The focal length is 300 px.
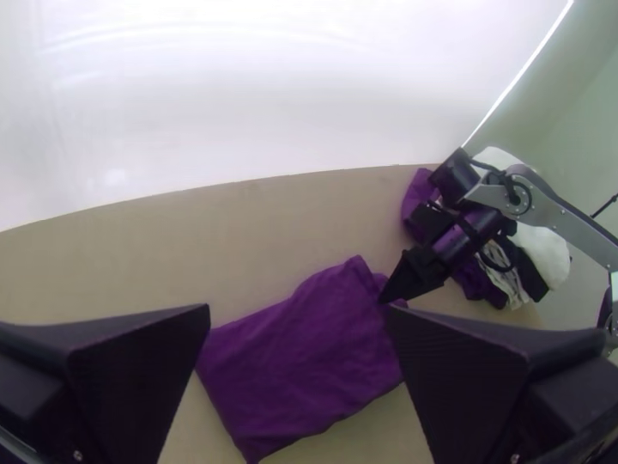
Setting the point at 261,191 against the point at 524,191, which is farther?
the point at 261,191

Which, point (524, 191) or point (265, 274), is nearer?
point (524, 191)

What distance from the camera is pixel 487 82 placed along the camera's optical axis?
0.742 m

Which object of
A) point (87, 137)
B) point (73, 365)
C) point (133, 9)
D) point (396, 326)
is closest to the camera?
point (73, 365)

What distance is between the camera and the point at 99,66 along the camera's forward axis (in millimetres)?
304

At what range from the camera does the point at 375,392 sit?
36.1 cm

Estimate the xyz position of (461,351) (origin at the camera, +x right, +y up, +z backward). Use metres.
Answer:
(0.038, -0.029, -0.062)

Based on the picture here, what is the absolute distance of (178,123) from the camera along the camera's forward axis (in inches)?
18.55

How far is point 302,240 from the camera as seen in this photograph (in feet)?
1.575

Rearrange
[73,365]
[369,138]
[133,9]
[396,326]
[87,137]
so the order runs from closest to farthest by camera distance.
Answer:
[73,365], [396,326], [133,9], [87,137], [369,138]

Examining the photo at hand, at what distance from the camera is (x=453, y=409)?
2.42 inches

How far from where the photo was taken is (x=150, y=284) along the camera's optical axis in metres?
0.354

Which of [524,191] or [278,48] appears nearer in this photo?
[524,191]

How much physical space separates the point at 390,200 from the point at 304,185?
19.4 cm

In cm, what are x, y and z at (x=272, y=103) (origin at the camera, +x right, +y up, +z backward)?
(-6.9, 24.9, -53.3)

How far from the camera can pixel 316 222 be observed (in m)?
0.510

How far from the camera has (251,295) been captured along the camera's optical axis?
1.310ft

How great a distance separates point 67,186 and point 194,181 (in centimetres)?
28.3

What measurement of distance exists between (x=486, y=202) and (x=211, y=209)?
397 millimetres

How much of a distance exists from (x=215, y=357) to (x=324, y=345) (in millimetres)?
144

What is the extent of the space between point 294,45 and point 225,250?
0.364 meters

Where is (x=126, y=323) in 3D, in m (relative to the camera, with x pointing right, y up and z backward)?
(-0.046, -0.023, -0.062)

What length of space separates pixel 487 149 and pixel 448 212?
0.310 meters
